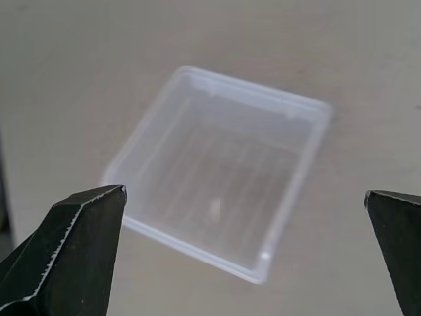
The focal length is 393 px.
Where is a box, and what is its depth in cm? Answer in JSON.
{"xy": [220, 176], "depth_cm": 26.4}
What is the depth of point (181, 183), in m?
0.264
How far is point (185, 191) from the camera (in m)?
0.261
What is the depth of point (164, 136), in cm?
28.4
